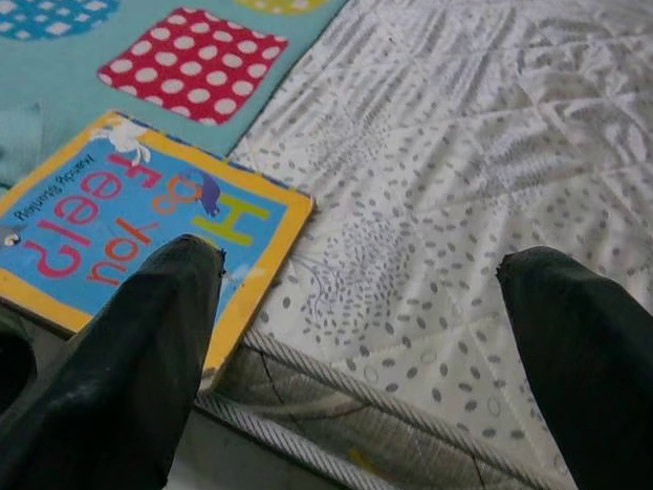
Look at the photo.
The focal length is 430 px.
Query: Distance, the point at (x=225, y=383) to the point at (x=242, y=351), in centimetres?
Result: 3.3cm
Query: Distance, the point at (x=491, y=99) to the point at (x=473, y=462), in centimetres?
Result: 33.6cm
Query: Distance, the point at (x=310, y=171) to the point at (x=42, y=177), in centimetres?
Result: 19.4cm
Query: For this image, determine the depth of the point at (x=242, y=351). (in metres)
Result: 0.272m
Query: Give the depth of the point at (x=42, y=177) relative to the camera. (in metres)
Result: 0.296m
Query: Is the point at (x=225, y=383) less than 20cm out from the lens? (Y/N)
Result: N
